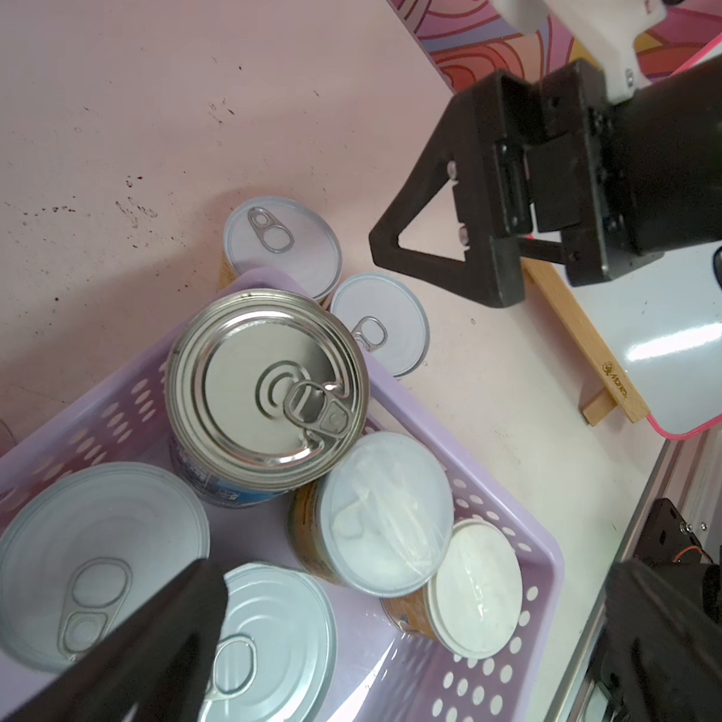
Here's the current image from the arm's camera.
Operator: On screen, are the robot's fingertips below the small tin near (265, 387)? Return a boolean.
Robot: true
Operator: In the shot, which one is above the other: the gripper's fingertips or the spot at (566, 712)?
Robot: the gripper's fingertips
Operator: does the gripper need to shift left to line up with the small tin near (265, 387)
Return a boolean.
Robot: true
